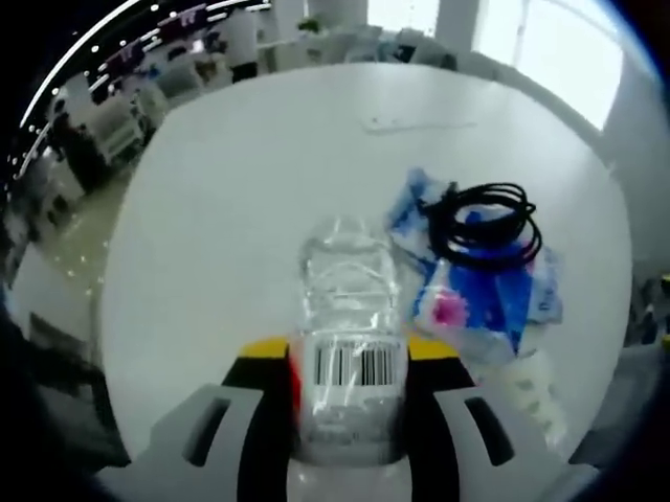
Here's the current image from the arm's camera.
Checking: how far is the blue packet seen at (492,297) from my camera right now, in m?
around 0.143 m
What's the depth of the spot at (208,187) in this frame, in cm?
around 24.9 cm
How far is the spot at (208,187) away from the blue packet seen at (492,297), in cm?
around 33.5 cm
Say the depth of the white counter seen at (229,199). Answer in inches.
around 9.3 in
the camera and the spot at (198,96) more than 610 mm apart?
yes
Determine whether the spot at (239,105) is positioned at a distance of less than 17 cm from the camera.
no
